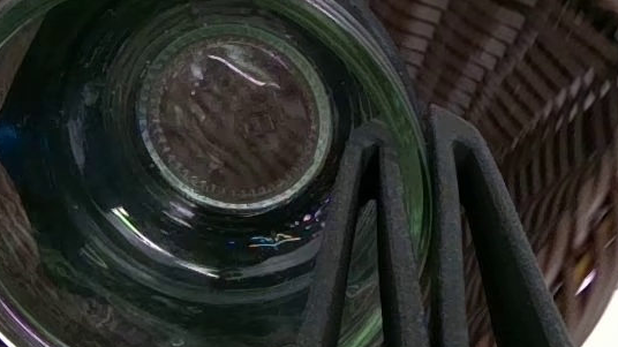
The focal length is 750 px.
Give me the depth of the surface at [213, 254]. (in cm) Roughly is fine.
approximately 13 cm
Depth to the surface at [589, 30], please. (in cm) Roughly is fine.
approximately 20 cm
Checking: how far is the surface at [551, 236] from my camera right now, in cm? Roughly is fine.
approximately 14 cm
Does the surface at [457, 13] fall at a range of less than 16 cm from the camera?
nope
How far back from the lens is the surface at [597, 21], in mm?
approximately 195 mm
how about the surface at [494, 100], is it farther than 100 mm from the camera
yep
